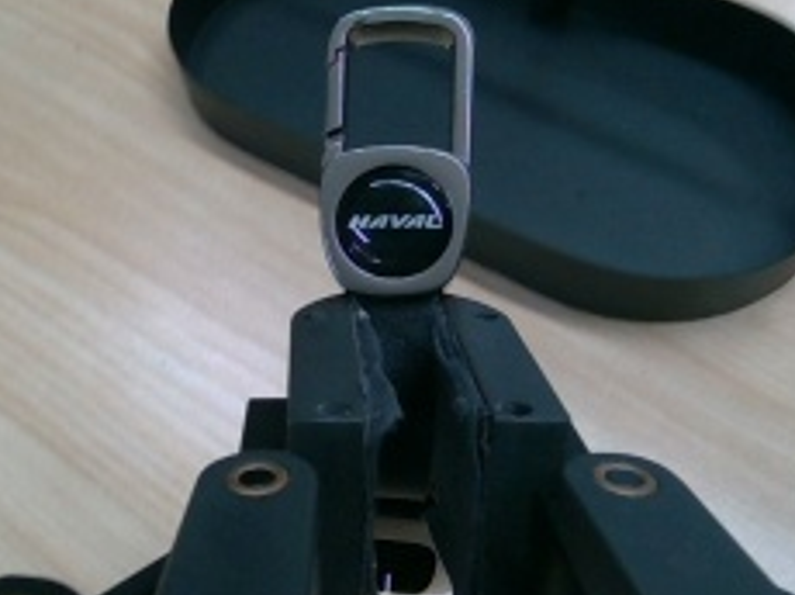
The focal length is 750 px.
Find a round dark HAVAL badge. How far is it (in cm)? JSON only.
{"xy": [395, 226], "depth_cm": 10.9}
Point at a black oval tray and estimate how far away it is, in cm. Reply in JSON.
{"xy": [668, 126], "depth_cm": 31.5}
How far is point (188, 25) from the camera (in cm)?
36.2
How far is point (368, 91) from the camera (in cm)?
34.3
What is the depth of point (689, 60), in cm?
33.2
